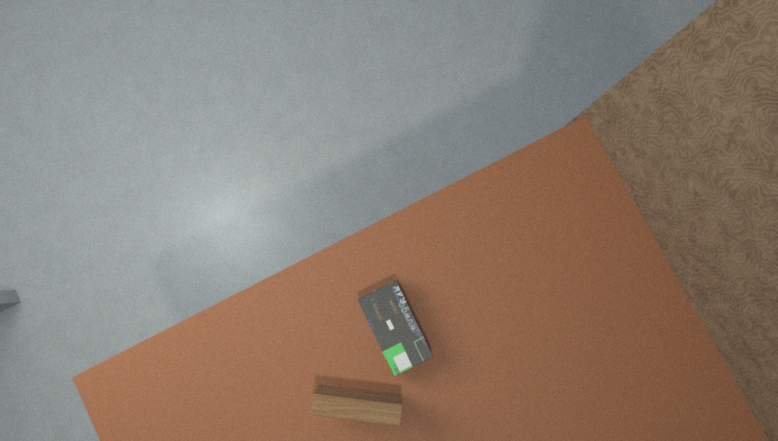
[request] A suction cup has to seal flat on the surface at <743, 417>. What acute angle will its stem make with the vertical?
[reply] 0 degrees
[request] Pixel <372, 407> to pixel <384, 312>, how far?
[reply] 0.147 metres
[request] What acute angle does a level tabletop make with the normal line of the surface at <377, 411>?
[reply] 90 degrees
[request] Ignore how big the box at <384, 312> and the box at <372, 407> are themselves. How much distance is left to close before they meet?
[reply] 0.034 metres
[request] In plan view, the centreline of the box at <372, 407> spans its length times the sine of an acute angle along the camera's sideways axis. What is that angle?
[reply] 85 degrees
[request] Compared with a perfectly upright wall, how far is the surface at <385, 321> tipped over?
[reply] 90 degrees
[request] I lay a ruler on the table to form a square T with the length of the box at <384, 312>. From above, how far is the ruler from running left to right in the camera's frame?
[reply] 27 degrees
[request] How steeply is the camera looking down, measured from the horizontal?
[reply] 84 degrees
